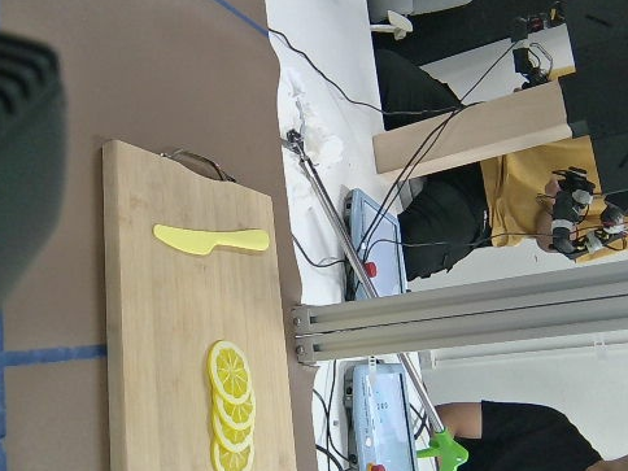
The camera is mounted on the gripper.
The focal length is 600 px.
Operator: Is the surface at (527, 182) at less than 4 m from the camera?
Robot: yes
Operator: The surface at (264, 226) or the surface at (492, 3), farther from camera? Use a full sentence.
Robot: Comparing how far the surface at (264, 226) and the surface at (492, 3) are from the camera, the farther is the surface at (492, 3).
Operator: How far off is the surface at (526, 142) from whoever took this picture? Tell me briefly.
Robot: The depth at the surface at (526, 142) is 1.27 m.
Operator: is the surface at (395, 24) closer than 5 m to the camera
Robot: yes
Operator: I need to know which is nearer the camera, the surface at (544, 162) or the surface at (117, 21). Use a full sentence.
Robot: In this photo, of the surface at (544, 162) and the surface at (117, 21), the one closer to the camera is the surface at (117, 21).
Operator: What's the as-the-crow-flies distance from the surface at (117, 21) to the surface at (264, 226)? Use a full sentence.
Robot: The direct distance between the surface at (117, 21) and the surface at (264, 226) works out to 0.25 m.
